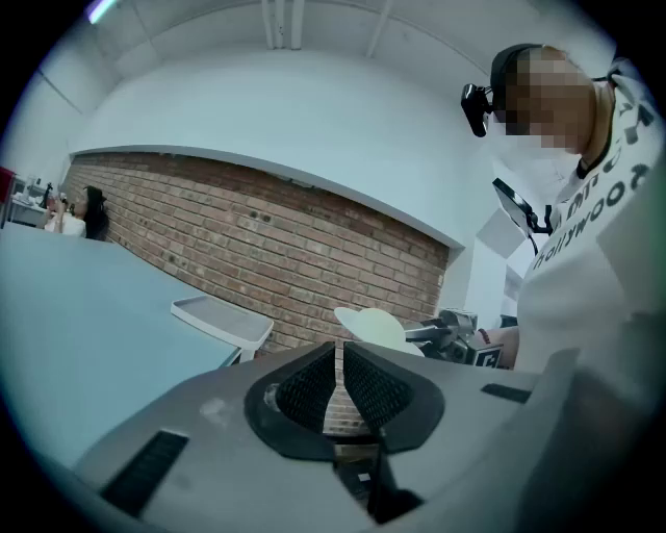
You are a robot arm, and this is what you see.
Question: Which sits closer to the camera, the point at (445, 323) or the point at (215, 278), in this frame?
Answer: point at (445, 323)

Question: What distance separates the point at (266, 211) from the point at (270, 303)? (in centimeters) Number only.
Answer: 45.1

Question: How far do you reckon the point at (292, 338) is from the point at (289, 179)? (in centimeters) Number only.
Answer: 81.4

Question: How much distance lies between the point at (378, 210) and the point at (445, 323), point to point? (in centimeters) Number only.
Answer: 65.3

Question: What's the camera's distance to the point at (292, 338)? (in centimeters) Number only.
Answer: 71.1

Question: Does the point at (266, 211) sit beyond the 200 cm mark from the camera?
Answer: No.

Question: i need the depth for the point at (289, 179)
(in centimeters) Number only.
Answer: 75.1

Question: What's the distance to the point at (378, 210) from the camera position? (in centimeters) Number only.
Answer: 77.0

